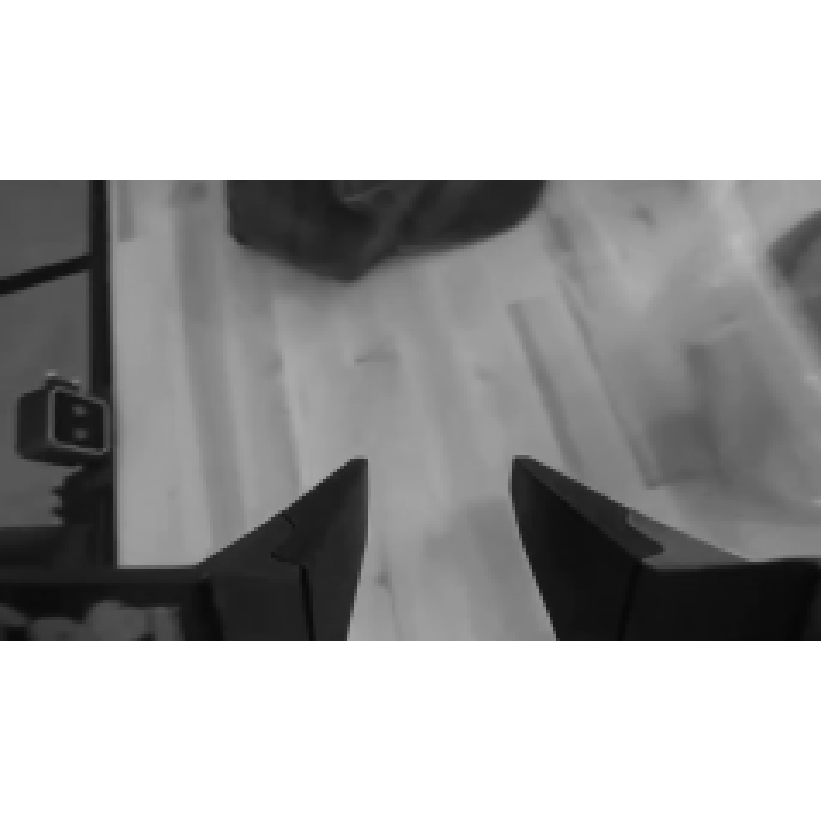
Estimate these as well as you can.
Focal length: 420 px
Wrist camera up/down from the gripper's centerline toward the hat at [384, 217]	up
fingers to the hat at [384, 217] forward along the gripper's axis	9 in
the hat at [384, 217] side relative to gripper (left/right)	left
